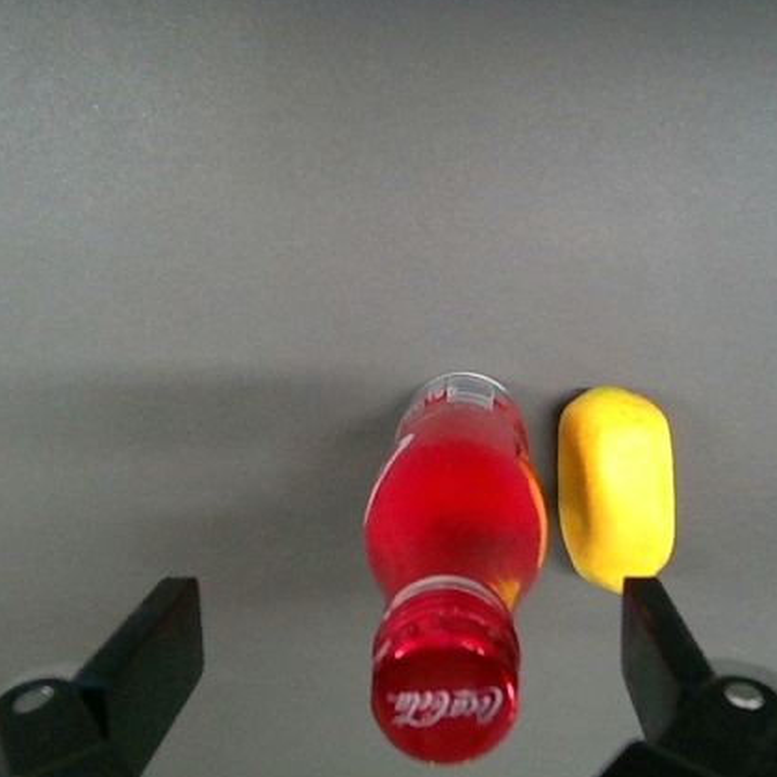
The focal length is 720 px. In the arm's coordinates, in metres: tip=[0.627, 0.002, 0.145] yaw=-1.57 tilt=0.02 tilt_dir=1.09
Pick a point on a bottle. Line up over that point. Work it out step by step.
Bottle: pixel (453, 512)
Spot straight below the gripper: (403, 591)
Gap right in the picture ≈ 0.011 m
Gap up in the picture ≈ 0.012 m
Picture right, in the arm's axes = (cos(yaw), sin(yaw)) = (cos(-1.57), sin(-1.57)) = (0.001, -1.000)
Picture up, in the arm's axes = (-sin(yaw), cos(yaw)) = (1.000, 0.001)
Move = gap right × picture right + gap up × picture up = 0.011 × (0.001, -1.000) + 0.012 × (1.000, 0.001) = (0.012, -0.011) m
New position = tip + move = (0.627, 0.002) + (0.012, -0.011) = (0.639, -0.009) m
Length of the move = √(0.012² + (-0.011)²) = 0.016 m
Lined up to begin with (within 0.02 m)? 0.016 < 0.02, so yes
